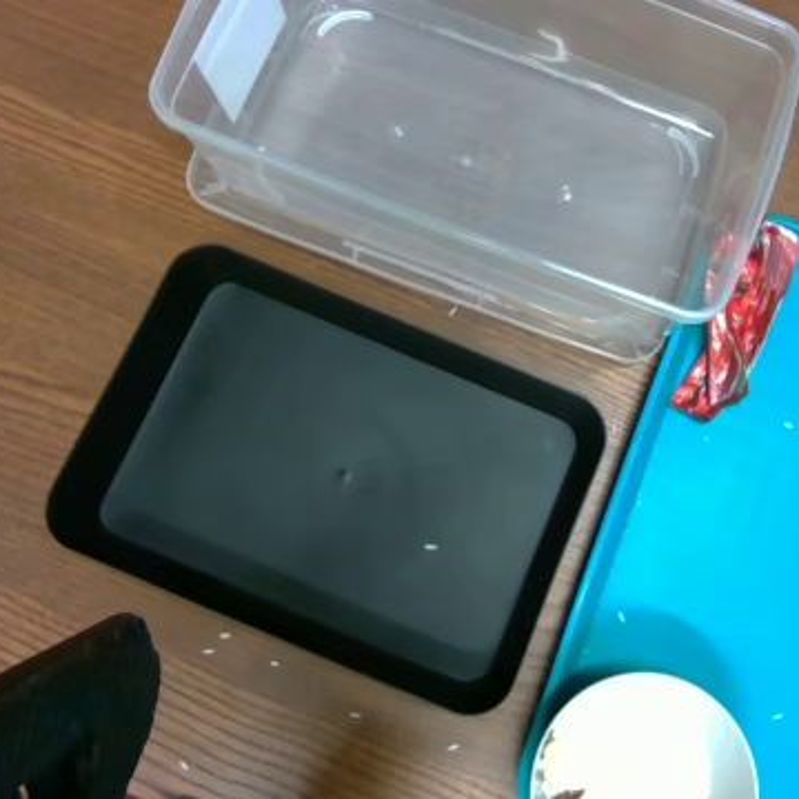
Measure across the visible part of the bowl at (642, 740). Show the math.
Real span ≈ 10.9 cm
Opposite edges: (544, 735), (742, 735)
Span in pixels = 742 − 544 = 198 px
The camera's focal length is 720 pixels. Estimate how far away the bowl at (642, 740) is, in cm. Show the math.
Depth = focal length × real span ÷ span in pixels = 720 × 10.9 ÷ 198 = 39.6 cm
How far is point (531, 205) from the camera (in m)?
0.468
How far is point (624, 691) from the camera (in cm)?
40.8
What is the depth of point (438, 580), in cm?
42.3
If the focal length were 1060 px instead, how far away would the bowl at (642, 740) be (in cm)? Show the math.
Depth = focal length × real span ÷ span in pixels = 1060 × 10.9 ÷ 198 = 58.4 cm
